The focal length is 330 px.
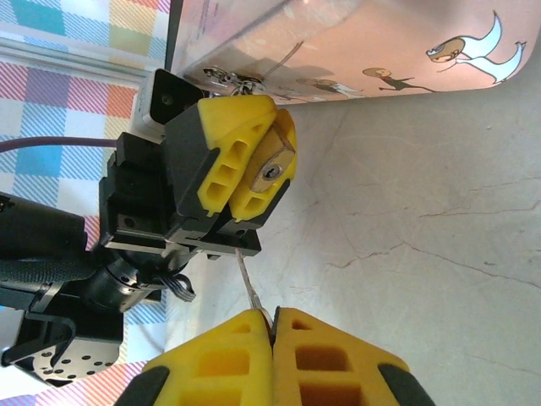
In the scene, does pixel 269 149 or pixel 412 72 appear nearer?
pixel 412 72

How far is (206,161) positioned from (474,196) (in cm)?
11.8

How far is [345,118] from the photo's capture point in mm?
219

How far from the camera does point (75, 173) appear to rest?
803 millimetres

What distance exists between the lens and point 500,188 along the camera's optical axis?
0.129 meters

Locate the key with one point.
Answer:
(250, 288)

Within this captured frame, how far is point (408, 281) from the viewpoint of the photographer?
0.165m

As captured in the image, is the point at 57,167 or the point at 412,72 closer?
the point at 412,72

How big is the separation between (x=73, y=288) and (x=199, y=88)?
17.2 centimetres

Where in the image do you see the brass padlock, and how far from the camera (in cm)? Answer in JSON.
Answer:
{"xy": [271, 167], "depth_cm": 16.2}

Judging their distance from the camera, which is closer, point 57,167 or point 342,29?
point 342,29

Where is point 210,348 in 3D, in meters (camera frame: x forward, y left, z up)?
(0.071, 0.012, -0.031)

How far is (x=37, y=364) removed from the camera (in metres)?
0.238

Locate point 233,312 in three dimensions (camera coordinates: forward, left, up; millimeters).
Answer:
(379, 37, -124)

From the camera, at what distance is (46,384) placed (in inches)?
9.98

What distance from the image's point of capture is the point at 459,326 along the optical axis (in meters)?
0.140

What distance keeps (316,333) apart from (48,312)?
0.227 meters

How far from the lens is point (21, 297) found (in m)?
0.216

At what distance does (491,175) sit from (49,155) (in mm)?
898
